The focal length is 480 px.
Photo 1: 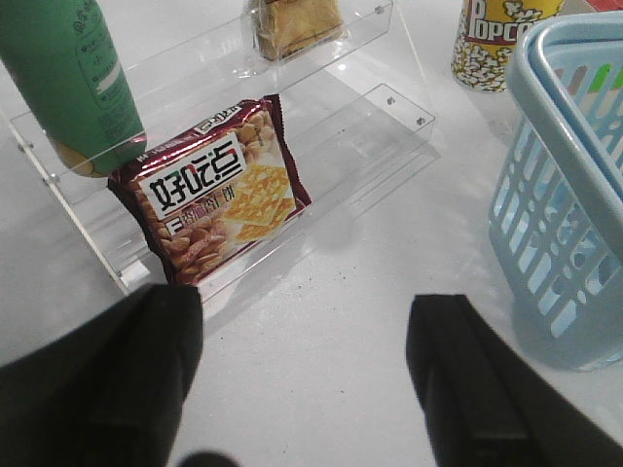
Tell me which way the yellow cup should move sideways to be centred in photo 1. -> left
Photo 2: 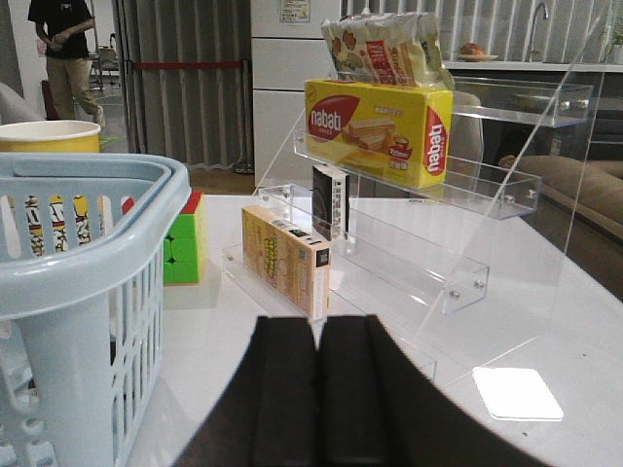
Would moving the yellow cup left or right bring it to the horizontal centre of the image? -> right
